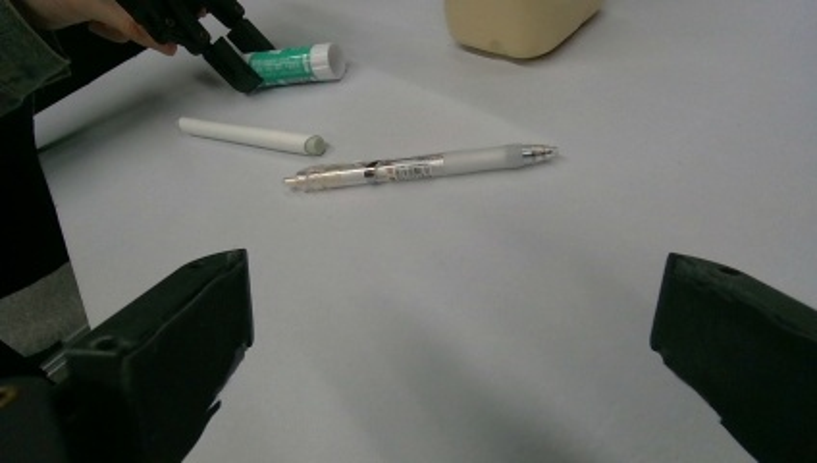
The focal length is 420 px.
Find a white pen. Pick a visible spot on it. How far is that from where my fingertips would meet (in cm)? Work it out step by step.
Where the fingertips would meet: at (440, 255), depth ≈ 11.2 cm
White pen: at (511, 157), depth ≈ 19.9 cm
Ahead = object depth − fingertip depth = 19.9 − 11.2 = 8.7 cm
Right of the fingertips ≈ 4.1 cm
Down from the fingertips ≈ -4.2 cm
Total distance = √(ahead² + right² + down²) = √(8.7² + 4.1² + (-4.2)²) = 10.5 cm
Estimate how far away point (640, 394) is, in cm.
13.0
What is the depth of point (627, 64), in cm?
22.2
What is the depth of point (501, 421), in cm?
13.7
